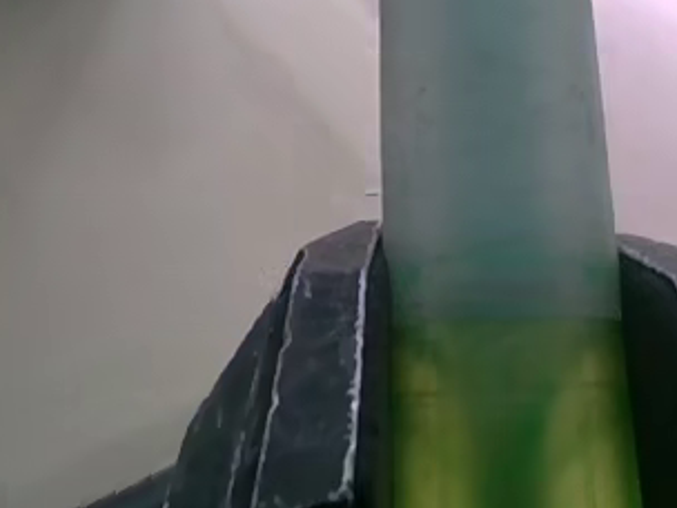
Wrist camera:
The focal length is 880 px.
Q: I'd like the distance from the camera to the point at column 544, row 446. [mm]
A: about 81 mm
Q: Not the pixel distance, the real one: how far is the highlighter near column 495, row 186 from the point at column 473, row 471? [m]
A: about 0.027 m
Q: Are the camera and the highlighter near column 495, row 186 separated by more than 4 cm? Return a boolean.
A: true
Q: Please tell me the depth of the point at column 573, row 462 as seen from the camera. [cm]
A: about 8.1 cm
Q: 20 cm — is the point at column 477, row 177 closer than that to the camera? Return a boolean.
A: true
